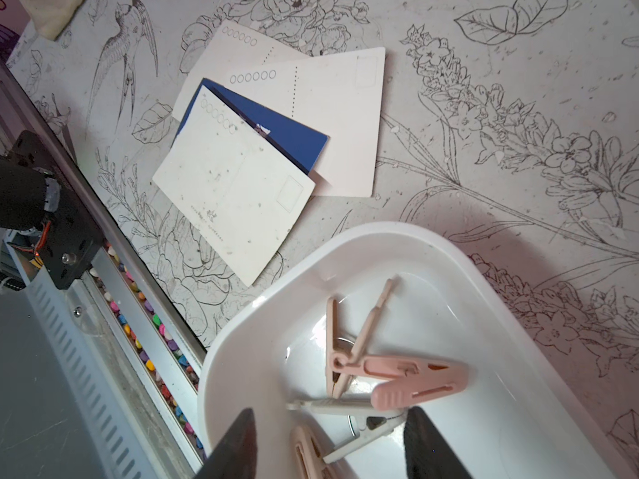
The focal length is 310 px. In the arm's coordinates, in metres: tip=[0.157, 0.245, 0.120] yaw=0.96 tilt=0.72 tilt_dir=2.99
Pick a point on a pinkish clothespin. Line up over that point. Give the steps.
Pinkish clothespin: at (420, 379)
Where the gripper would land: (390, 368)
Gap right in the picture ≈ 0.019 m
Gap up in the picture ≈ -0.003 m
Picture right, in the arm's axes = (cos(yaw), sin(yaw)) = (cos(0.96), sin(0.96)) = (0.574, 0.819)
Picture up, in the arm's axes = (-sin(yaw), cos(yaw)) = (-0.819, 0.574)
Move = gap right × picture right + gap up × picture up = 0.019 × (0.574, 0.819) + (-0.003) × (-0.819, 0.574) = (0.013, 0.014) m
Goal = tip + move = (0.157, 0.245) + (0.013, 0.014) = (0.170, 0.259) m
Distance to move = √(0.013² + 0.014²) = 0.019 m
Lined up before the move (within 0.02 m)? 0.019 < 0.02, so yes
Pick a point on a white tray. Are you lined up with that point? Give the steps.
White tray: at (517, 428)
Where the gripper would land: (390, 368)
Gap right in the picture ≈ 0.068 m
Gap up in the picture ≈ -0.027 m
Picture right, in the arm's axes = (cos(yaw), sin(yaw)) = (cos(0.96), sin(0.96)) = (0.574, 0.819)
Picture up, in the arm's axes = (-sin(yaw), cos(yaw)) = (-0.819, 0.574)
Move = gap right × picture right + gap up × picture up = 0.068 × (0.574, 0.819) + (-0.027) × (-0.819, 0.574) = (0.061, 0.040) m
Goal = tip + move = (0.157, 0.245) + (0.061, 0.040) = (0.218, 0.285) m
Distance to move = √(0.061² + 0.040²) = 0.073 m
Lined up (within 0.02 m)? 0.073 ≥ 0.02, so no
